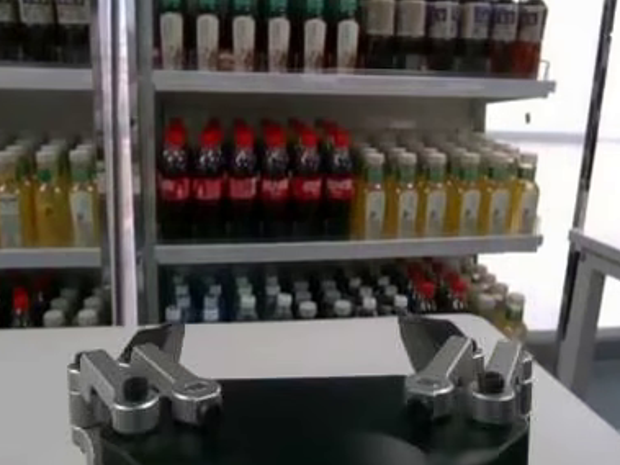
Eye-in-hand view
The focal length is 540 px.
(1) Point column 51, row 192 and point column 305, row 274: which is further from the camera?
Solution: Point column 305, row 274.
(2) Now find how far point column 305, row 274 is from point column 494, row 249. Report lengths in meters.
Solution: Approx. 0.467 metres.
(3) What is the Euclidean distance between point column 51, row 192 and point column 539, row 82? Report lengths in meters.
Solution: Approx. 1.071 metres.
